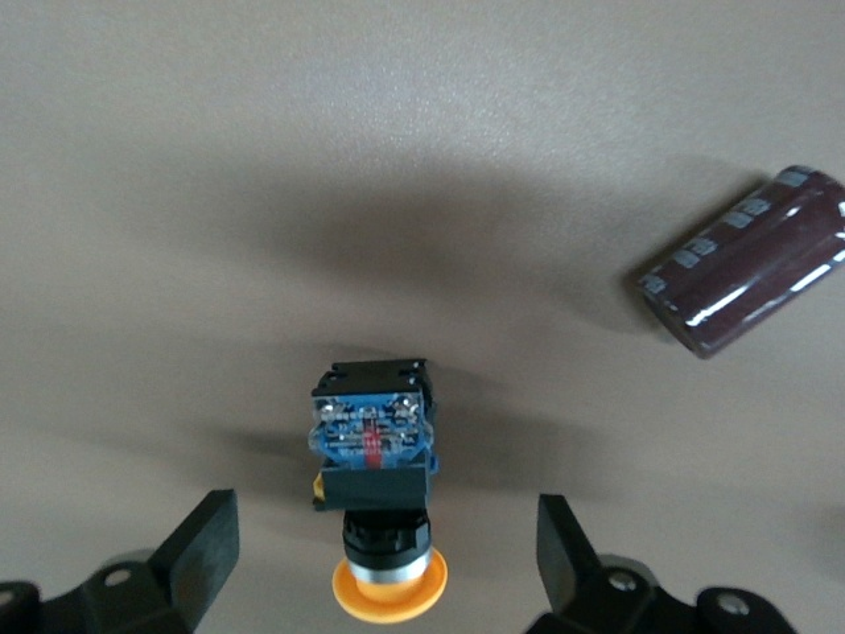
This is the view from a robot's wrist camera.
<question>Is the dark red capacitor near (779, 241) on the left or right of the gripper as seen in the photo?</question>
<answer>right</answer>
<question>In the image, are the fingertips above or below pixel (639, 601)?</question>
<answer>above</answer>
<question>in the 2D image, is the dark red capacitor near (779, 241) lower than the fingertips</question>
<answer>no</answer>
